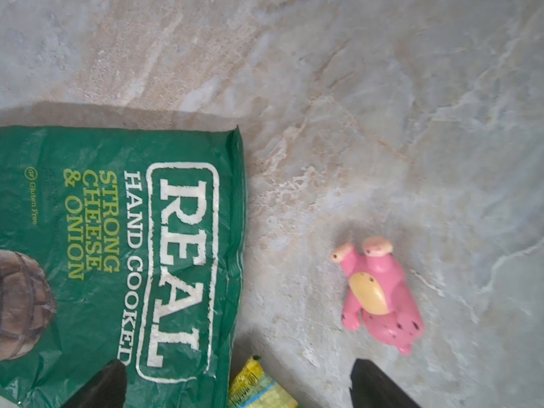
Measured from the camera, the crisp bag near (74, 259) is 169 mm away.
Between pixel (101, 151) and pixel (312, 166), the distance is 147 mm.
The distance from the camera to pixel (507, 230) is 189 mm.
The straight-line distance between pixel (522, 175) and the crisp bag near (74, 259) is 310 mm.
Pixel (312, 166) appears at a camera distance of 187 mm.
